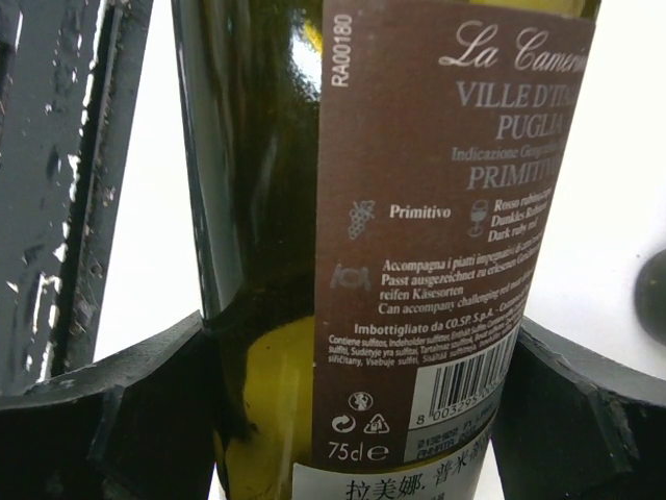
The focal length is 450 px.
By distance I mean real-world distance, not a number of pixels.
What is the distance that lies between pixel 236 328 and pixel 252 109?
0.039 metres

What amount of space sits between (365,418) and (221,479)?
0.167ft

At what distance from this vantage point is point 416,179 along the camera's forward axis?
6.0 cm

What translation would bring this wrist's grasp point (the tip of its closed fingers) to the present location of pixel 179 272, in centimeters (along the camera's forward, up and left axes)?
(10.8, 0.5, 9.3)

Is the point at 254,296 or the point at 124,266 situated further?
the point at 124,266

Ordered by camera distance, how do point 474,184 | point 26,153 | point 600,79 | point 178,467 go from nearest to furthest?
point 474,184, point 178,467, point 26,153, point 600,79

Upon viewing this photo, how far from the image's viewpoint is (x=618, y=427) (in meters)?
0.059

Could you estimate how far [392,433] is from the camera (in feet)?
0.260

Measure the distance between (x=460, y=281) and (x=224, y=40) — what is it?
49 millimetres

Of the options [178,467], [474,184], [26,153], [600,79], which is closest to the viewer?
[474,184]

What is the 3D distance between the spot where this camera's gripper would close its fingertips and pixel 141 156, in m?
0.173

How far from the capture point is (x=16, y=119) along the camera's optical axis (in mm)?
249

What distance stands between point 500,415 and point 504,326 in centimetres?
4.2

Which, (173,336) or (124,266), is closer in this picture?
(173,336)

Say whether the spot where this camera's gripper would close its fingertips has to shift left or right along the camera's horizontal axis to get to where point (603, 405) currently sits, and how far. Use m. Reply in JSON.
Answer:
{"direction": "right", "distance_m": 0.032}

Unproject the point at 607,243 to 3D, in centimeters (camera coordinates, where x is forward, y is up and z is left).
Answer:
(28.6, 0.5, -18.2)

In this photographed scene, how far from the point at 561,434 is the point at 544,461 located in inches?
0.42

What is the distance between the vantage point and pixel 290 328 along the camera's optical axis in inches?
2.92

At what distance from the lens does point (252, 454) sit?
9.1cm

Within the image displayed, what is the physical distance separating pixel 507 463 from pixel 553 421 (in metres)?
0.033

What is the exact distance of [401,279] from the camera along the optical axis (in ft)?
0.217

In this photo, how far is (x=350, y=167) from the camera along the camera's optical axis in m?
0.060

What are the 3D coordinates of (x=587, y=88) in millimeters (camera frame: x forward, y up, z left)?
(288, 108, -170)

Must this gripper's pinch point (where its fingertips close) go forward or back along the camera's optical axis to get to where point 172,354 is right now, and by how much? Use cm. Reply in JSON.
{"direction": "back", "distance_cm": 5.5}

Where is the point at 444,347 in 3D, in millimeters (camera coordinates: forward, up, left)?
(73, -16, -19)

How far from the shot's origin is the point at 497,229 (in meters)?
0.067

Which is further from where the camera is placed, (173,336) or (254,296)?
(173,336)
